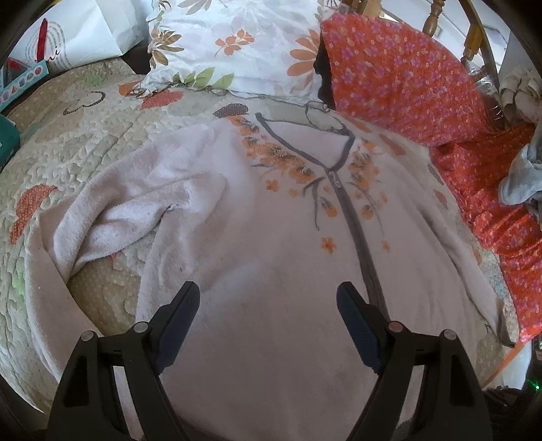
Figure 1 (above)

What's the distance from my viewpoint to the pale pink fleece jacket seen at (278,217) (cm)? I'd say 21.3 centimeters.
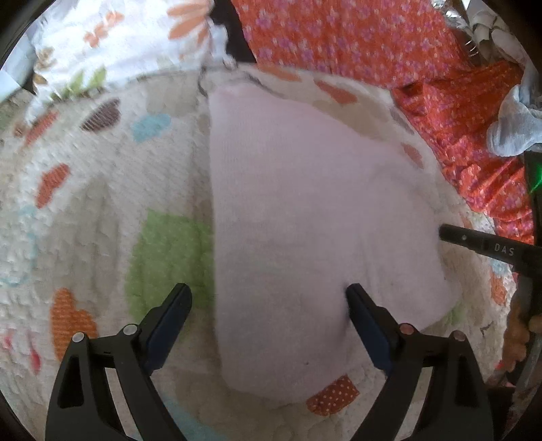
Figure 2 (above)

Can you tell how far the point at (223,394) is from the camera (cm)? 9.5 centimeters from the camera.
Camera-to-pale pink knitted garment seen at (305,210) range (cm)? Estimated at 14.0 centimeters.
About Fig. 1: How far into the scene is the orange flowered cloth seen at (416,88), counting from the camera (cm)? Depth: 40.5 centimeters.
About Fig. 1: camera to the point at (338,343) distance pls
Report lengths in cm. 14.4 centimeters, roughly.
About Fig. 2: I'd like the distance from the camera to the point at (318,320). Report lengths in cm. I'd estimate 11.3 centimeters.
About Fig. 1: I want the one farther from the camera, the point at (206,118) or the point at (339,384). The point at (206,118) is the more distant one.
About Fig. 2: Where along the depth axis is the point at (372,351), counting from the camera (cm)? The camera is 7.1 centimeters from the point at (372,351).
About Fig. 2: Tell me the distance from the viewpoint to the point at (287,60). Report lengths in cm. 37.0 centimeters or so.
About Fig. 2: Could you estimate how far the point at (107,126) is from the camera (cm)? The point at (107,126) sits about 18.4 centimeters away.
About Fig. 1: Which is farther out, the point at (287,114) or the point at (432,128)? The point at (432,128) is the more distant one.
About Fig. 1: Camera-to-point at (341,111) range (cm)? Around 52.5 centimeters.
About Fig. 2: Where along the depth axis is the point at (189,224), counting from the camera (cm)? That's 14.7 centimeters.
